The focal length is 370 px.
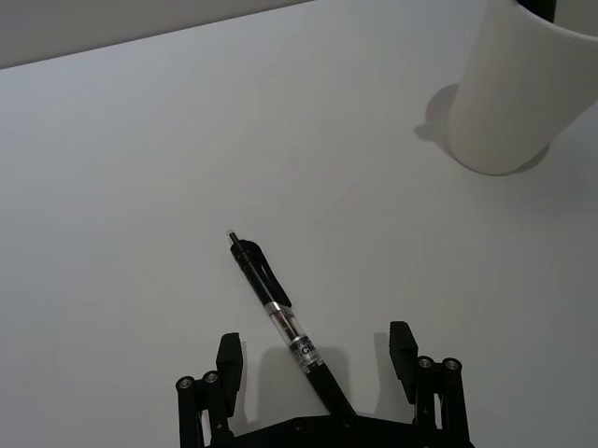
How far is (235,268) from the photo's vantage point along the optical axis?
222mm

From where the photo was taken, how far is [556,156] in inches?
10.44

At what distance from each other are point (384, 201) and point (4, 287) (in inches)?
9.17

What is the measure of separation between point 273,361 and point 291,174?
12.1cm

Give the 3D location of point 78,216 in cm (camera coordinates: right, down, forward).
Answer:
(-13.9, -0.2, 22.9)

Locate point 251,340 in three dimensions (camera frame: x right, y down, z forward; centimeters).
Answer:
(-2.7, 6.8, 20.4)

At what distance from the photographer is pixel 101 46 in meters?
0.308

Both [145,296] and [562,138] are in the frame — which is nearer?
[145,296]

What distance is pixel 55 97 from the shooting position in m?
0.268

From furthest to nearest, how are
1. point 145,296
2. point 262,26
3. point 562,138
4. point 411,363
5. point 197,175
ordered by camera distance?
point 262,26 > point 562,138 > point 197,175 > point 145,296 > point 411,363

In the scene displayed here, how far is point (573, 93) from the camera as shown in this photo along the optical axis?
177 mm

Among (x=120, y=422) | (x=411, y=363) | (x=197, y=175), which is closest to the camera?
(x=411, y=363)

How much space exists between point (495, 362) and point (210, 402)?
15.5cm

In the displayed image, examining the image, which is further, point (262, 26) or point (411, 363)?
point (262, 26)

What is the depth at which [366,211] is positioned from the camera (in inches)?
9.50

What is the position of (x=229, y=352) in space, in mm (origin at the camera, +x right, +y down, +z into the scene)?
(-32, 60, 164)

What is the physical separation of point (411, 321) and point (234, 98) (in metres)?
0.202

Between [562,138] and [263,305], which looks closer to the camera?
[263,305]

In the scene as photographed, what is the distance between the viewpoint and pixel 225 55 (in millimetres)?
304

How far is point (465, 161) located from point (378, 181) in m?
0.063

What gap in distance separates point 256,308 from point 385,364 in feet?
0.255

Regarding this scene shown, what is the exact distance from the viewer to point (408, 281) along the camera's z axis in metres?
0.221

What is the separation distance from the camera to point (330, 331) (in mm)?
207
